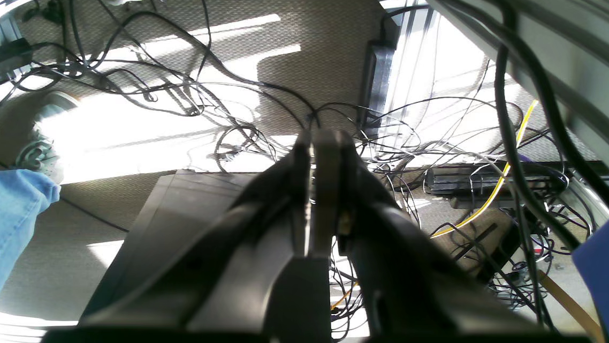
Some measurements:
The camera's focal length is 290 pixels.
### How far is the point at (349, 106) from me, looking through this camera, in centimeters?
68

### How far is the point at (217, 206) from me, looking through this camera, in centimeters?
76

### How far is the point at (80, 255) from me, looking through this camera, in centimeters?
122

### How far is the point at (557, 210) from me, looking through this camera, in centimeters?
81

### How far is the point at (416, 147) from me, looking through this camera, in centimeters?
76

